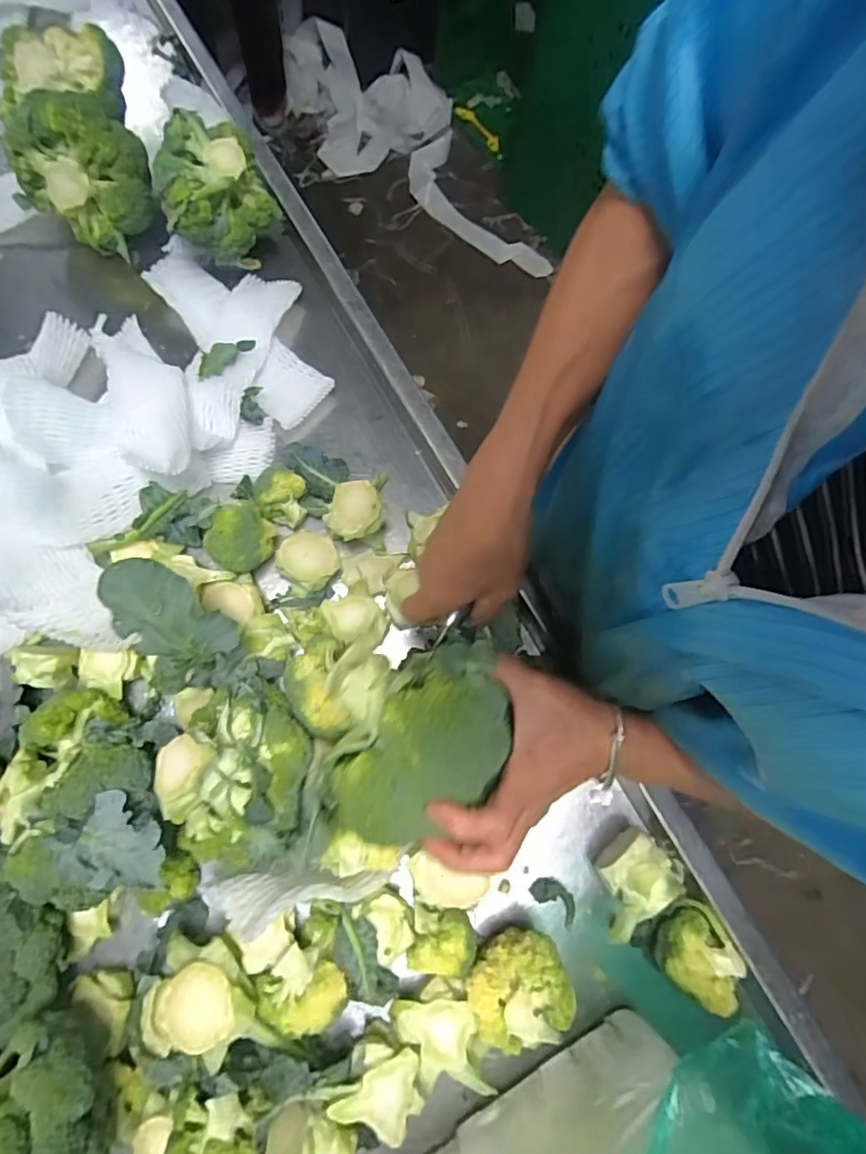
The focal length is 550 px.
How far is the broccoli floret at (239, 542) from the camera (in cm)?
49.3
